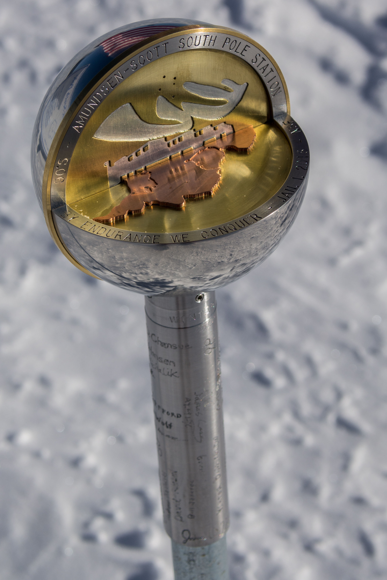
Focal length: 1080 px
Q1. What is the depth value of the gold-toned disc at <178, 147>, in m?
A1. 0.428 m

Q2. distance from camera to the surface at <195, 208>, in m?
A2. 0.409 m

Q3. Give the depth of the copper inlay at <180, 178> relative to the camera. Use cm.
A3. 42.0 cm

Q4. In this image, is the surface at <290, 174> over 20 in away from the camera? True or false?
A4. false

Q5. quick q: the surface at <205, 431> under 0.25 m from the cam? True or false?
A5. false

